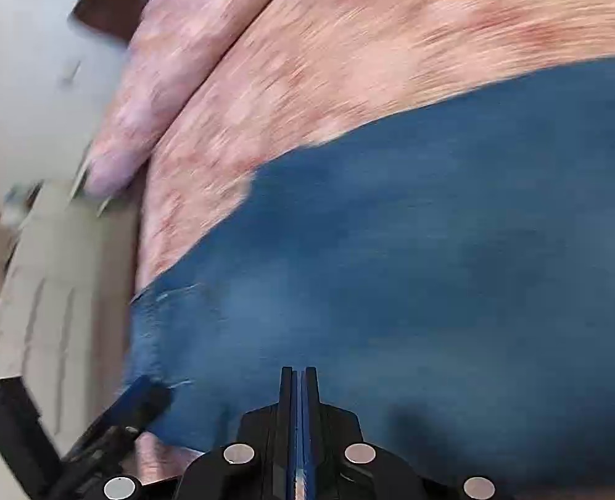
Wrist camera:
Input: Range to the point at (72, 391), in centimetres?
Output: 125.4 centimetres or so.
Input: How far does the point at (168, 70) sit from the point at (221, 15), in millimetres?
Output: Straight line: 169 millimetres.
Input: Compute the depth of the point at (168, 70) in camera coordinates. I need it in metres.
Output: Estimated at 0.722 metres.
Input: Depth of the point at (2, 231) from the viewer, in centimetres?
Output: About 193.4 centimetres.
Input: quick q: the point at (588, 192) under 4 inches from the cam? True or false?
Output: False
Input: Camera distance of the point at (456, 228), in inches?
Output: Around 6.6 inches.
